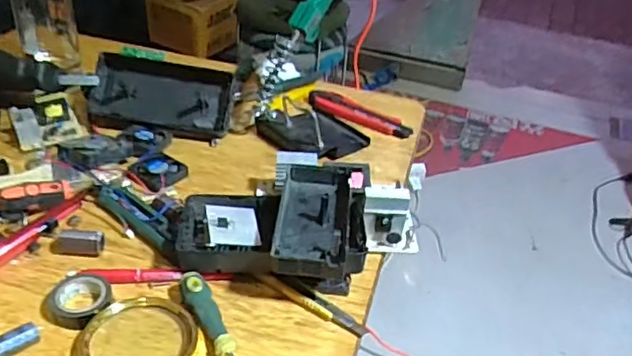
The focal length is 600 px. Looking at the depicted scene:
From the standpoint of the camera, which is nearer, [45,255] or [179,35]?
[45,255]

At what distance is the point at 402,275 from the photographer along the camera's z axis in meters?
1.34

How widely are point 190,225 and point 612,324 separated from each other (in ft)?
3.47

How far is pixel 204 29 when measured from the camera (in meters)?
1.60

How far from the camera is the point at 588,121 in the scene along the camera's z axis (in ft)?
6.16

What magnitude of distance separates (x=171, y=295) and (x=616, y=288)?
1113mm

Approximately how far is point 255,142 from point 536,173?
1088 millimetres

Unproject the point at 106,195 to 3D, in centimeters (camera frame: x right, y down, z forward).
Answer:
(-21.5, 1.8, 61.5)

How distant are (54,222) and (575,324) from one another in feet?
3.50

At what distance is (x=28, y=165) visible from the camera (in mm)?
658

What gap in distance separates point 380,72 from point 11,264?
161.9 cm

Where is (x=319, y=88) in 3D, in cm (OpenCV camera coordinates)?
(0.5, -12.7, 85.1)

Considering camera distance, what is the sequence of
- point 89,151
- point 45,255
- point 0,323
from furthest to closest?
point 89,151, point 45,255, point 0,323

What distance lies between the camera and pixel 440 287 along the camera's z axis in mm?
1283

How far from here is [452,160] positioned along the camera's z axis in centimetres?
167.6

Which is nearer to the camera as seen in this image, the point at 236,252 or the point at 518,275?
the point at 236,252

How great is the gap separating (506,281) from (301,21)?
2.783 ft

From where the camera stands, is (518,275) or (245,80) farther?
(518,275)

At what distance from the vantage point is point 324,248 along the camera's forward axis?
0.52 meters

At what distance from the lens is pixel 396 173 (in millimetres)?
699

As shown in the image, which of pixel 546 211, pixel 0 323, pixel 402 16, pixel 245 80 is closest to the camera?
pixel 0 323

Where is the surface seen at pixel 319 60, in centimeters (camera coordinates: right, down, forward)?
(0.8, -28.5, 145.3)

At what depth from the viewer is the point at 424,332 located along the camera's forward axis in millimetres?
1270
